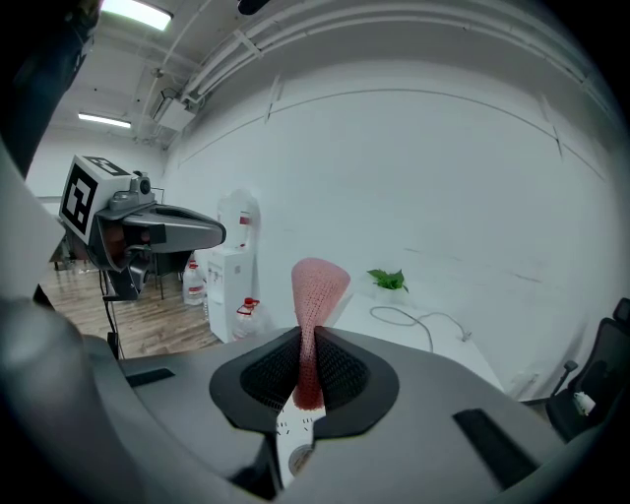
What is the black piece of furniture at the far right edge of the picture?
A chair.
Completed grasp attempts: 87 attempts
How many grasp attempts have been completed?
A total of 87 grasp attempts have been completed.
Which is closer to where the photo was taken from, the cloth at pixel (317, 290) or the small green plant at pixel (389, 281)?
The cloth.
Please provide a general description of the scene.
The photo shows an indoor room with white walls, a wooden floor and ceiling lights, seen through a wide-angle lens. A gripper in the foreground holds a pinkish-red textured item, and another gripper-like device bearing a black-and-white marker is at the left. A white table with a green plant and a cable, a water dispenser and a black chair are also visible.
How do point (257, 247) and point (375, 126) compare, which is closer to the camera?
Point (375, 126).
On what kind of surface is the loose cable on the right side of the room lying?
On a white table.
